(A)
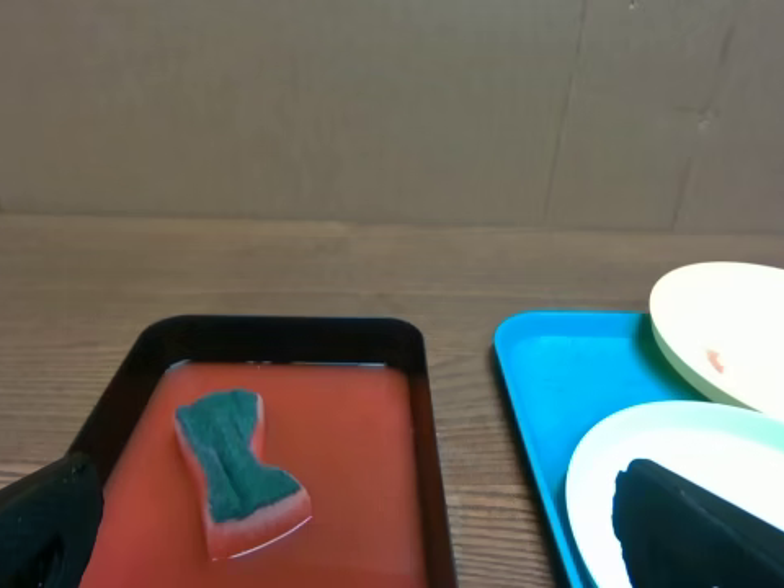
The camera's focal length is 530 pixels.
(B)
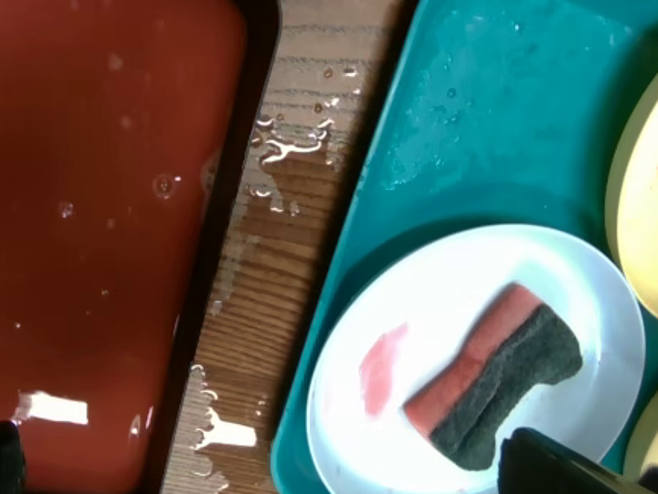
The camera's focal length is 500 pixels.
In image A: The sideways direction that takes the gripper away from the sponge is right.
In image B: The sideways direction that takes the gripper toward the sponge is right.
